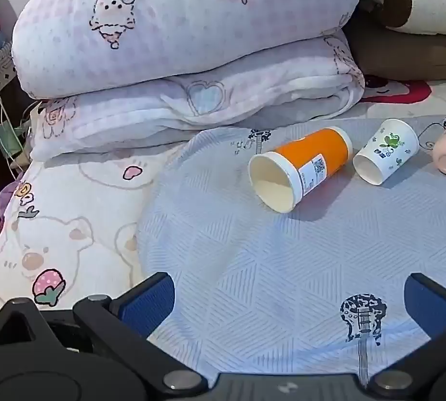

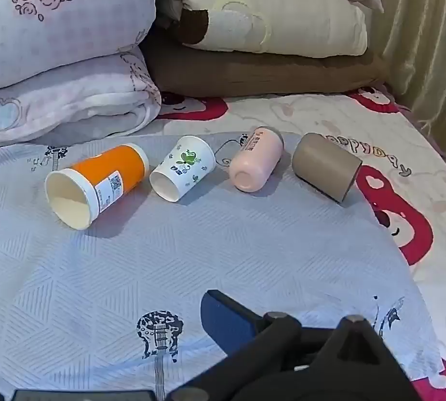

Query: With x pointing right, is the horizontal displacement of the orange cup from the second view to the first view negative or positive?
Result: Positive
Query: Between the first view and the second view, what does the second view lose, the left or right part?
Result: Left
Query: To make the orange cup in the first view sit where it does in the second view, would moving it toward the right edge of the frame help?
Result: No
